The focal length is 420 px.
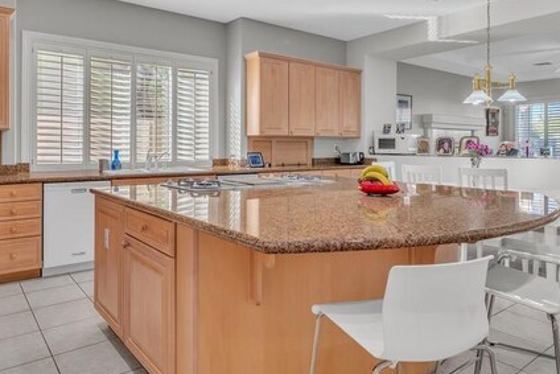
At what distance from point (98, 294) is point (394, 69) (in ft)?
18.3

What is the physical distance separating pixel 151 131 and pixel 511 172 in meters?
4.06

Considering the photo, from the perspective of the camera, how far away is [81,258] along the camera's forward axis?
3.70 metres

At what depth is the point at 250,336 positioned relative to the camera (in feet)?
5.36

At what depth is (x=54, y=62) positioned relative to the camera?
397 cm

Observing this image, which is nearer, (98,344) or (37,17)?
(98,344)

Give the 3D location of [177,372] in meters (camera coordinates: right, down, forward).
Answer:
(-0.42, 0.75, 1.76)

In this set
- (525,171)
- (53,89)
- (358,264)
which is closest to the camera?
(358,264)

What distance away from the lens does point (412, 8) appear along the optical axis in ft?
16.2

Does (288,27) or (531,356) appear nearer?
(531,356)

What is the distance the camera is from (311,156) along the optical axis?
6.24 m

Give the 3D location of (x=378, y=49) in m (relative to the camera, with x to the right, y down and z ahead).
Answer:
(1.39, -1.97, 6.02)

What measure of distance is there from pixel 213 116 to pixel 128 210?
11.1 feet

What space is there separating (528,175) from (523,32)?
1.67 m

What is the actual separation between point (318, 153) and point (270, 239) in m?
5.21

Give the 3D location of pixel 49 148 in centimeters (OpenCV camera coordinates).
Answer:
(-230, -38, 400)

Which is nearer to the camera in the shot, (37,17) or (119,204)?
(119,204)

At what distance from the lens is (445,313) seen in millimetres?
1243

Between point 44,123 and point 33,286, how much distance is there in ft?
5.20

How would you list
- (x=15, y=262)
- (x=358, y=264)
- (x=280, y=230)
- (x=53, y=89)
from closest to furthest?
(x=280, y=230) < (x=358, y=264) < (x=15, y=262) < (x=53, y=89)

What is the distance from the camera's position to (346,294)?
5.87 feet

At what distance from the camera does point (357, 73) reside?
625 cm

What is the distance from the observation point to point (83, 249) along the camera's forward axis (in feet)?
12.1
